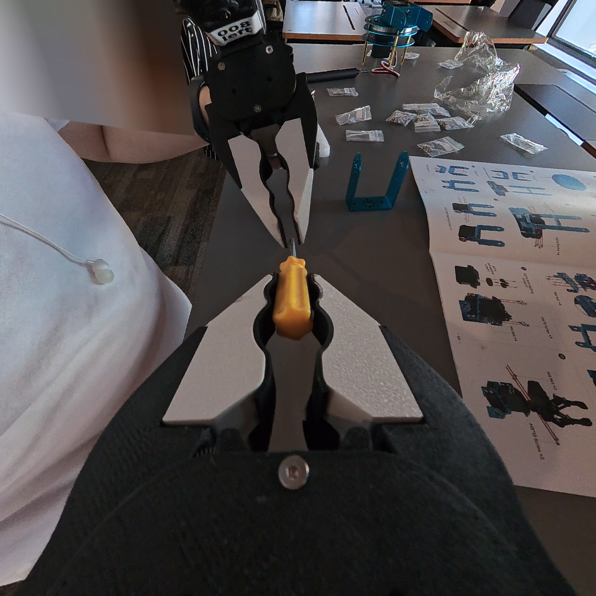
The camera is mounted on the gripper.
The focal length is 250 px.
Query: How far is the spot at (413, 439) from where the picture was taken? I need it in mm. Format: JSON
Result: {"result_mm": 59}
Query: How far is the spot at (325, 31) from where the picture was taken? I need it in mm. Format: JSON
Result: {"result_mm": 2031}
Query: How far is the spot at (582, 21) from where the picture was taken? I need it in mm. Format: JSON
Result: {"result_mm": 3111}
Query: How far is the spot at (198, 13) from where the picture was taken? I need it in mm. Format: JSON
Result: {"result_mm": 145}
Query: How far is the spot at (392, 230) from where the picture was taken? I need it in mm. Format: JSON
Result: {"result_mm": 300}
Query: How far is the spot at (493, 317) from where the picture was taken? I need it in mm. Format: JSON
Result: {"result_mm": 236}
